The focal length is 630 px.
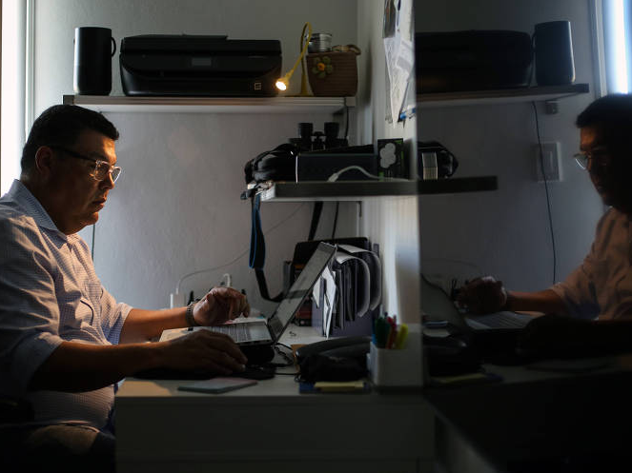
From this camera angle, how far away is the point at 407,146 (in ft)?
4.78

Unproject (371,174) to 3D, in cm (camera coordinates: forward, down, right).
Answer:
(153, -15, 13)

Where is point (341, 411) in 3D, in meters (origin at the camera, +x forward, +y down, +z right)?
(1.21, 0.34, 0.05)

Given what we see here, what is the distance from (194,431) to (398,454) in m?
0.40

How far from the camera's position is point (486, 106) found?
42.7 inches

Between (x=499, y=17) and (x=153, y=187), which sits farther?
(x=153, y=187)

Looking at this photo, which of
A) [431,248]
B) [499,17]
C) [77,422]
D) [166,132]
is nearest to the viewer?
[499,17]

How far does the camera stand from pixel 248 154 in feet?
8.71

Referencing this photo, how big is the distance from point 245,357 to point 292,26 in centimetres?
171

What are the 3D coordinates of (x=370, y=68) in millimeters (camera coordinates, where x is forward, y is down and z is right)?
(2228, -595, 191)

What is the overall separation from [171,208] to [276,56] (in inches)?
30.8

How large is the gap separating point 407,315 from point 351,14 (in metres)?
1.72

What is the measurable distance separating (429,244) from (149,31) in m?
1.89

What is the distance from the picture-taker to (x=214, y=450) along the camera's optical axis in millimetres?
1204

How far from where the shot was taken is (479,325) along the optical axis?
112cm

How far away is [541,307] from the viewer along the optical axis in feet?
3.02

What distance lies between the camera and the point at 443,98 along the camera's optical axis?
1206 millimetres

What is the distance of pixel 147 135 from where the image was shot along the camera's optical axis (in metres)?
2.62

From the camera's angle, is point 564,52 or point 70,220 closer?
point 564,52

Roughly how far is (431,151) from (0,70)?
174cm

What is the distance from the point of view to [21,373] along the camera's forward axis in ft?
4.32

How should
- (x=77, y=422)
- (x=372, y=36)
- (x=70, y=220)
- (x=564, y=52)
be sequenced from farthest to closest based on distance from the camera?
(x=372, y=36) → (x=70, y=220) → (x=77, y=422) → (x=564, y=52)

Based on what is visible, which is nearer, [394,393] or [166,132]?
[394,393]
